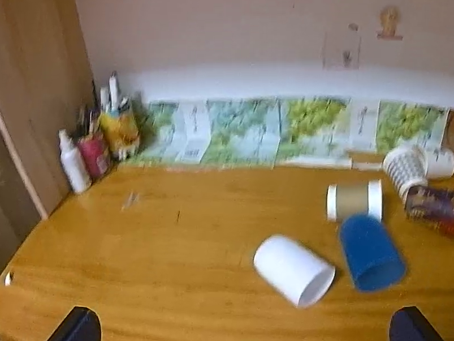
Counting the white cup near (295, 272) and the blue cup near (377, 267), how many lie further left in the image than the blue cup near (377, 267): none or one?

one

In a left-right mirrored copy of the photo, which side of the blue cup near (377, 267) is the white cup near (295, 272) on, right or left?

right

